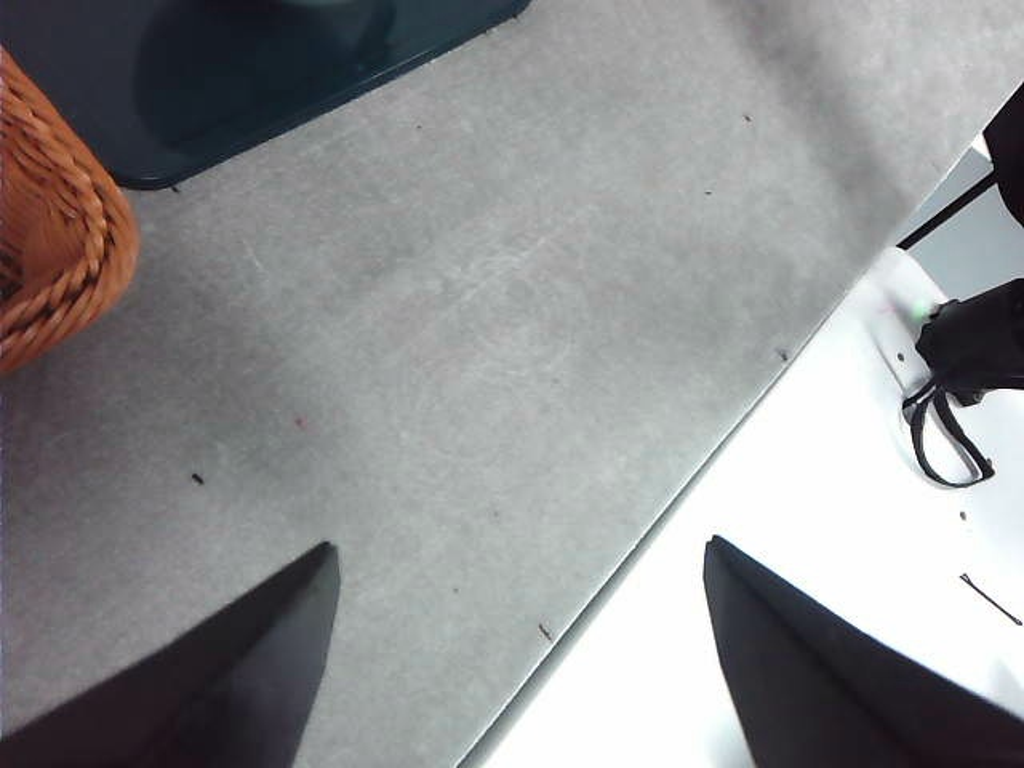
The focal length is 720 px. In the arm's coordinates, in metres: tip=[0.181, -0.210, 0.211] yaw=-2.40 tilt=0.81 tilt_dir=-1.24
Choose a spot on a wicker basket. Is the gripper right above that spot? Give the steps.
Wicker basket: at (69, 232)
Going straight down, the gripper lands at: (344, 623)
Gap right in the picture ≈ -0.107 m
Gap up in the picture ≈ 0.114 m
Picture right, in the arm's axes = (cos(yaw), sin(yaw)) = (cos(-2.40), sin(-2.40)) = (-0.737, -0.675)
Picture up, in the arm's axes = (-sin(yaw), cos(yaw)) = (0.675, -0.737)
Move = gap right * picture right + gap up * picture up = -0.107 * (-0.737, -0.675) + 0.114 * (0.675, -0.737) = (0.156, -0.012) m
Target = tip + move = (0.181, -0.210) + (0.156, -0.012) = (0.337, -0.222) m
Distance to move = sqrt(0.156^2 + (-0.012)^2) = 0.156 m
Lined up (within 0.02 m)? 0.156 >= 0.02, so no
